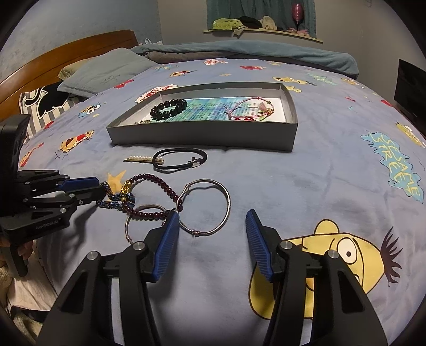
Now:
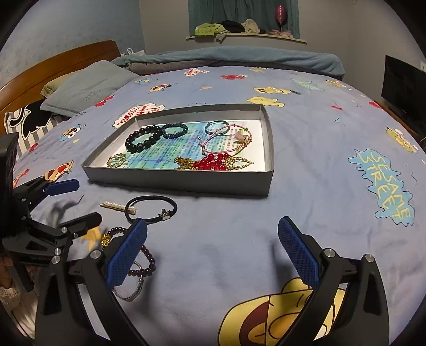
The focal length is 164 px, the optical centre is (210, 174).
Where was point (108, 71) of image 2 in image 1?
[126, 58]
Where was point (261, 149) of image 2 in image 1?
[283, 118]
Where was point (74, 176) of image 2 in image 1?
[96, 140]
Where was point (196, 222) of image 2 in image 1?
[225, 168]
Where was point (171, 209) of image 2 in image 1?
[201, 157]
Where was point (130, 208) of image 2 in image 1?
[157, 158]
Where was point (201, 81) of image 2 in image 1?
[221, 69]
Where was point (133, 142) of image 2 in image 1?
[159, 111]
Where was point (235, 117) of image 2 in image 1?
[257, 94]
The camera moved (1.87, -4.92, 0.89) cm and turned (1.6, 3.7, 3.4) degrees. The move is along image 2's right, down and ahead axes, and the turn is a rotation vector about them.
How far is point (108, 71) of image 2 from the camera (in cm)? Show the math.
Same point in image 1: (126, 58)
Lens distortion: too large to triangulate
Estimated depth ≈ 84.3 cm
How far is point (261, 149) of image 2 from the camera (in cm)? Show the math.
Same point in image 1: (283, 118)
Lens distortion: too large to triangulate
Estimated depth ≈ 22.5 cm
